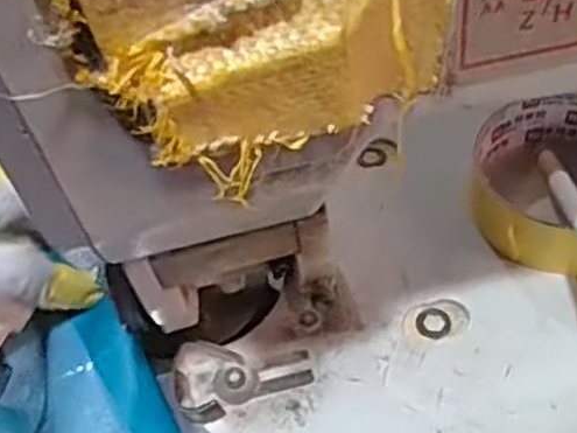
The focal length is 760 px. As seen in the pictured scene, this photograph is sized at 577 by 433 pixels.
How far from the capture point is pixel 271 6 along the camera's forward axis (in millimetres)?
170

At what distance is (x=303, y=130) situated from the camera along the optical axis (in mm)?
188

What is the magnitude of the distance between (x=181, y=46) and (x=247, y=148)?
0.098 feet

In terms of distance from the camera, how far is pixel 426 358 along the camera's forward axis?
11.82 inches

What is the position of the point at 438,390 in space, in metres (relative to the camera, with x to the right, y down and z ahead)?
(0.058, 0.067, 0.291)

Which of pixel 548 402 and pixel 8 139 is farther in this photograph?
pixel 548 402

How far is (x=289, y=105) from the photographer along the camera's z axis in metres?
0.18

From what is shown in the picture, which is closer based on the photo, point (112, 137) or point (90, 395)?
point (112, 137)

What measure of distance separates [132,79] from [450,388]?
0.18 meters

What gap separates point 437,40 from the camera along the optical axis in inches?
7.53

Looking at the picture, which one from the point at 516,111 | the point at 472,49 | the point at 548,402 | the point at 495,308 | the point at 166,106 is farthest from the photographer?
the point at 516,111

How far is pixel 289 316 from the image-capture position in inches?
12.57

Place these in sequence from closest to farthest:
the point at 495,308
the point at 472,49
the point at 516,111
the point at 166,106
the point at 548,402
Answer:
the point at 166,106 → the point at 472,49 → the point at 548,402 → the point at 495,308 → the point at 516,111

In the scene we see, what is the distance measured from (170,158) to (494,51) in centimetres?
8.9

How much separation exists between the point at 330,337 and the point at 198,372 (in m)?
0.06

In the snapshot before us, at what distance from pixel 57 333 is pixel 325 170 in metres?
0.17

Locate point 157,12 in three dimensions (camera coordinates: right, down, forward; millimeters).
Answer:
(-29, -46, 172)

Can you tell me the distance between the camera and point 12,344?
320 mm

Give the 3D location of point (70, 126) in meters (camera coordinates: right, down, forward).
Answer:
(-0.054, -0.022, 0.193)

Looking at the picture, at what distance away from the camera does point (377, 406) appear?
290 millimetres

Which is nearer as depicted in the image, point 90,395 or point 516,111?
point 90,395

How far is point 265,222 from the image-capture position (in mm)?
243

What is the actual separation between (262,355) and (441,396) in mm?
73
